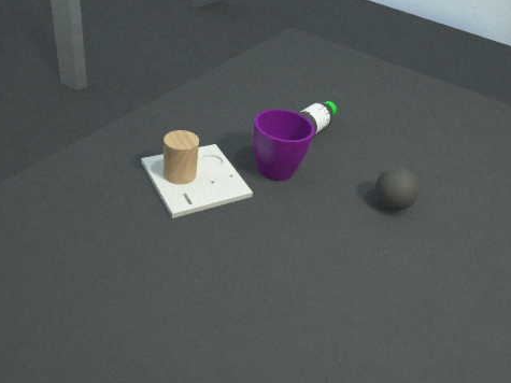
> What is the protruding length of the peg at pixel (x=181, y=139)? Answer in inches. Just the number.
2.4
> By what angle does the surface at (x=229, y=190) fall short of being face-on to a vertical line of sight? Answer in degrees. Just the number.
0
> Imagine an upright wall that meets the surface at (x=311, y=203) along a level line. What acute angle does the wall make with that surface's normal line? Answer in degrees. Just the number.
0
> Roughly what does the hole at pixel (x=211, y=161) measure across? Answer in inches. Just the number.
1.4
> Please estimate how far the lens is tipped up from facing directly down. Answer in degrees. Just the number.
50
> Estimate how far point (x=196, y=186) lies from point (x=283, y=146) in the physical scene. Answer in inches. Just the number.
5.4
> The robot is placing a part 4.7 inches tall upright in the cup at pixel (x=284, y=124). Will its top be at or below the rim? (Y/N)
N
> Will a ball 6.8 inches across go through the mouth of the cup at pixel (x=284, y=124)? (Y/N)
N
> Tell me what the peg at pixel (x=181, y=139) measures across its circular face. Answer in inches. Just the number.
1.9
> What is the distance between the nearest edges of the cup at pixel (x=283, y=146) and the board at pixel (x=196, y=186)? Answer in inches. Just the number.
1.4
